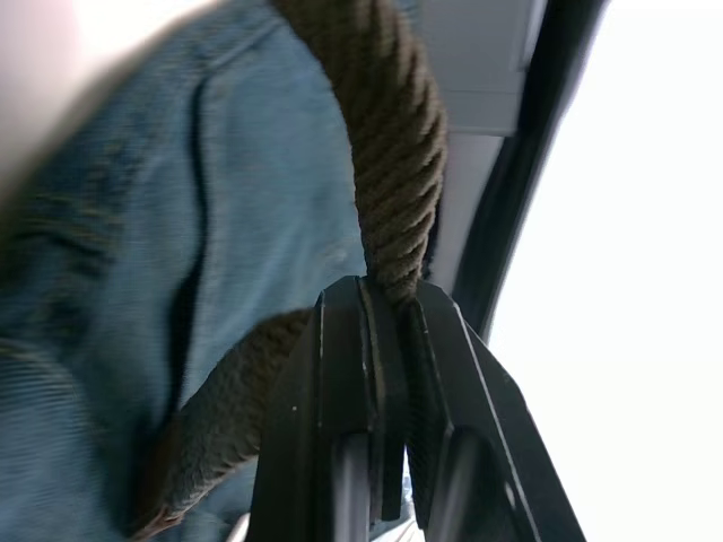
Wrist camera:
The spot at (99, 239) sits 11.3 centimetres from the camera.
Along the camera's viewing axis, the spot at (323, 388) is 6.2 centimetres out.
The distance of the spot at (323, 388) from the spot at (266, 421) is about 1.0 centimetres.
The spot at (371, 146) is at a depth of 7.2 centimetres.
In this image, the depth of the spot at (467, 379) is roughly 6.4 centimetres.
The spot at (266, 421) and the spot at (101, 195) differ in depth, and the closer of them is the spot at (266, 421).
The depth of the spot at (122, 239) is 11.8 centimetres.
